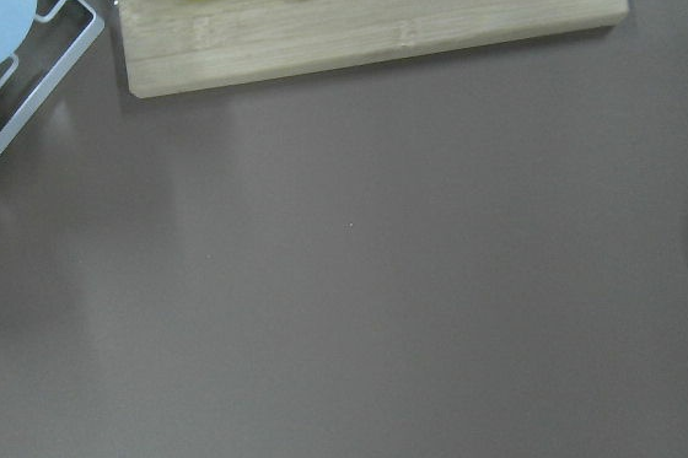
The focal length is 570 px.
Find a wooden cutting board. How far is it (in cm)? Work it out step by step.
Pixel: (375, 10)
Endpoints: (122, 27), (590, 27)
Span in the image = 590 - 122 = 468 px
Actual span ≈ 30.9 cm
Distance = focal length * actual span / span in the image = 570 * 30.9 / 468 = 37.6 cm
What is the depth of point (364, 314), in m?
0.389
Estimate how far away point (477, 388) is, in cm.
38.6
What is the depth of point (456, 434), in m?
0.387
